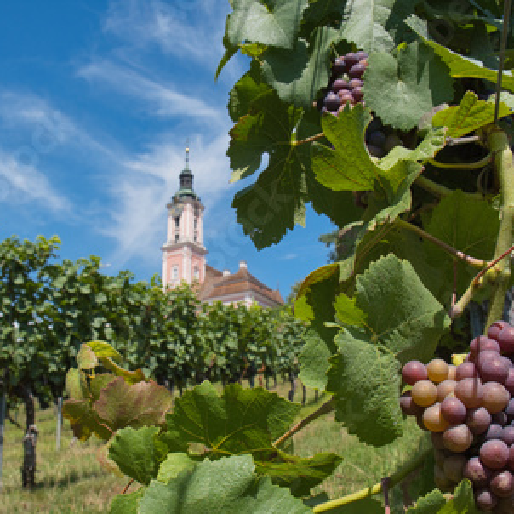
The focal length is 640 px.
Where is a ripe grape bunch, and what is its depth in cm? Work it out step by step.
Location: (494, 416)
Opposite edges: (492, 511), (496, 322)
Size in the image = √((496 − 492)² + (511 − 322)²) = 189 px
Actual size ≈ 14.0 cm
Depth = focal length × actual size ÷ size in the image = 640 × 14.0 ÷ 189 = 47.4 cm
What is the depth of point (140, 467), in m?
0.565
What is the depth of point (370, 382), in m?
0.514
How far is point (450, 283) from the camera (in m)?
0.676
